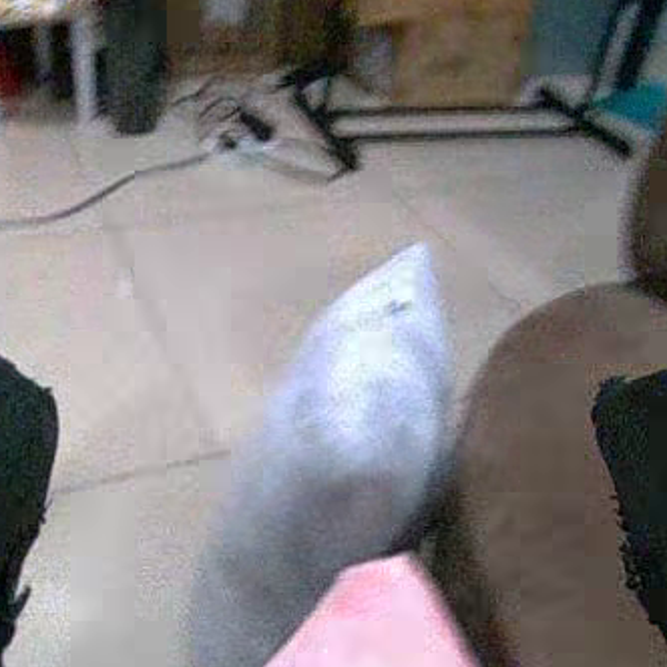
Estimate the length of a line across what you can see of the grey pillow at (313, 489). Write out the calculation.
Real size ~ 12.5 cm
Endpoints: (240, 446), (404, 543)
Apparent size = sqrt((404 - 240)**2 + (543 - 446)**2) = 191 px
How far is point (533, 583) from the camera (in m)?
0.42
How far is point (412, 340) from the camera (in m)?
0.59
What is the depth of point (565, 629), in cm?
39.2
